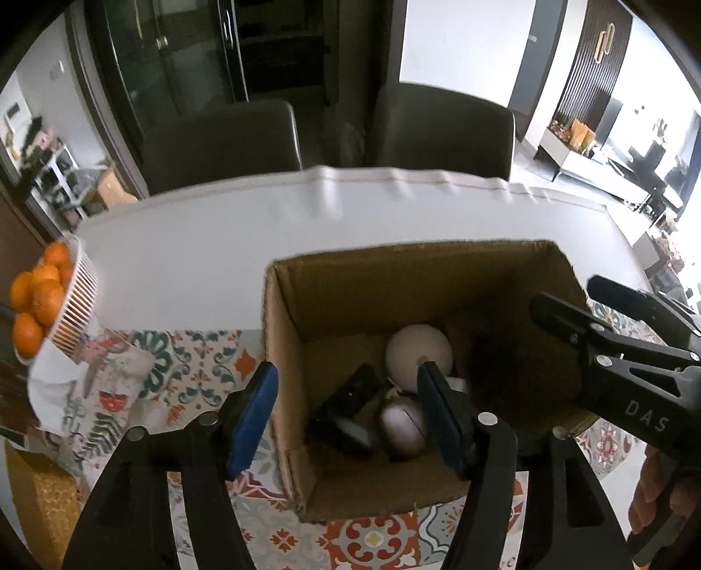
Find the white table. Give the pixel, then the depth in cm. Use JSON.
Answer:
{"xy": [218, 245], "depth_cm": 36.2}

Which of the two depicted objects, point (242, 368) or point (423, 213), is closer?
point (242, 368)

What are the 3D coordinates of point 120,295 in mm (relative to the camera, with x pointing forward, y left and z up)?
(319, 364, 5)

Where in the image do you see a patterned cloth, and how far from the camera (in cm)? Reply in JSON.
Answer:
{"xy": [197, 368], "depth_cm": 27.5}

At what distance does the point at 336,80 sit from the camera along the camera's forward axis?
1073 mm

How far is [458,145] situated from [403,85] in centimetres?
20.2

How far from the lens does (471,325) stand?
11.38 inches

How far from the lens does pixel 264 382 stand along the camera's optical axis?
99mm

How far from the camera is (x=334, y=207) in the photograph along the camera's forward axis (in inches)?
15.72

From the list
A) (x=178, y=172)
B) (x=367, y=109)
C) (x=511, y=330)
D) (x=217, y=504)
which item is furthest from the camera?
(x=367, y=109)

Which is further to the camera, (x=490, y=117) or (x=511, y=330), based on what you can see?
(x=490, y=117)

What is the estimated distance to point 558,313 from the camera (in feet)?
0.343

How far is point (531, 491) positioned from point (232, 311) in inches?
12.98

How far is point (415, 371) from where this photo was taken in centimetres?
24.3

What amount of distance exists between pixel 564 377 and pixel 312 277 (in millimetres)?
233

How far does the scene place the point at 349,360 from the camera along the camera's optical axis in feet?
0.905

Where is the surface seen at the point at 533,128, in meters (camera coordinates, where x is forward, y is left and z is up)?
(1.802, -1.864, 1.698)

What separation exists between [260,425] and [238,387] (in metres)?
0.207

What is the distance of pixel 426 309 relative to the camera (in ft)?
0.827

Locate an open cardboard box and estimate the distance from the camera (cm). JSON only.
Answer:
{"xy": [394, 257], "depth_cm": 16.9}
